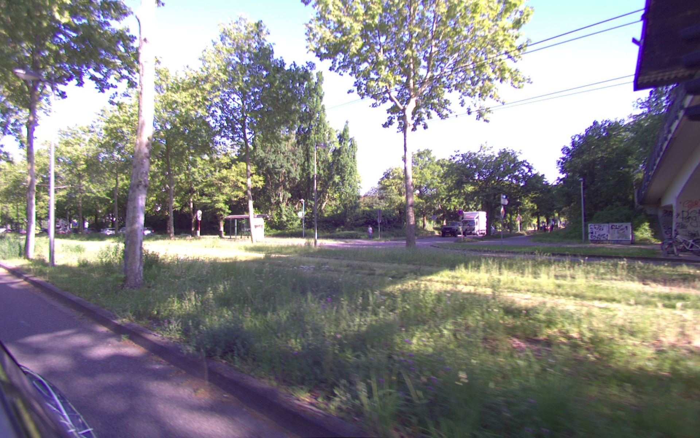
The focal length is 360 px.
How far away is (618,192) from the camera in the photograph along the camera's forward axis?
103 ft

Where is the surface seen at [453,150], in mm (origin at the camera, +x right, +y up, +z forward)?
(11659, 6996, 38935)

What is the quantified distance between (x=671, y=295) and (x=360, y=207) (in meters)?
41.0

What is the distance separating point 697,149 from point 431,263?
50.7 feet

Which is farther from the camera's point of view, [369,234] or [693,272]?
[369,234]

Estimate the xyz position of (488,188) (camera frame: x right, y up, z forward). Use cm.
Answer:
(1474, 295, 3727)

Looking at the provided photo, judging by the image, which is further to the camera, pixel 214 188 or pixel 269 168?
pixel 214 188

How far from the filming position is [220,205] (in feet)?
137

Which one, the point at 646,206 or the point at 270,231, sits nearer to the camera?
the point at 646,206

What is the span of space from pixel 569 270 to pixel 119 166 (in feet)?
141

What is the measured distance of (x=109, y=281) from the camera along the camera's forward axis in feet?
26.7

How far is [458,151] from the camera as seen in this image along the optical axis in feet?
128

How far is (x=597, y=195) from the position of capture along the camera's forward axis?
3498 centimetres

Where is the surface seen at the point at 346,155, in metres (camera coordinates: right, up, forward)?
(0.23, 7.63, 45.87)

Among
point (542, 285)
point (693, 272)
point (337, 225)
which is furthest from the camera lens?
point (337, 225)

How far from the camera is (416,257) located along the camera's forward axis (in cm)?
1336

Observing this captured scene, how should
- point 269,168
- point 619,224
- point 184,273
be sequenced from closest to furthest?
point 184,273
point 619,224
point 269,168

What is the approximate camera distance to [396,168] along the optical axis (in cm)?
5004

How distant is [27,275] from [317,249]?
10.4 metres

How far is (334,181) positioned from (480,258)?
120ft

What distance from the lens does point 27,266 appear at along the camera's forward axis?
39.8 feet

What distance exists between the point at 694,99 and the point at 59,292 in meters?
10.3

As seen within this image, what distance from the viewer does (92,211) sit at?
73555mm
